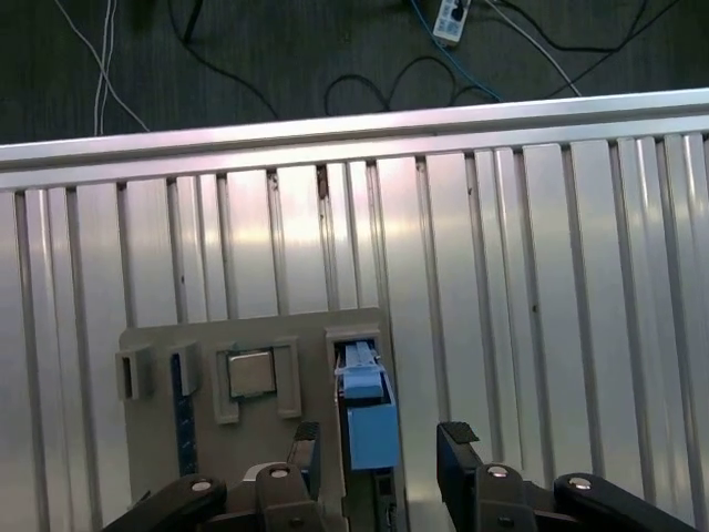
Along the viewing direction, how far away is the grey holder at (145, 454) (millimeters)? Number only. 335
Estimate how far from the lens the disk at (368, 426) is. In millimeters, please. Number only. 187
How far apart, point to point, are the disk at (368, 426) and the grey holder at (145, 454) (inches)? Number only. 9.2
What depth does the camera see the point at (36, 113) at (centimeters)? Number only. 119.3
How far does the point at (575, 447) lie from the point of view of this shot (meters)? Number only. 0.350
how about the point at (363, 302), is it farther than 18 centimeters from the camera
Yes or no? yes
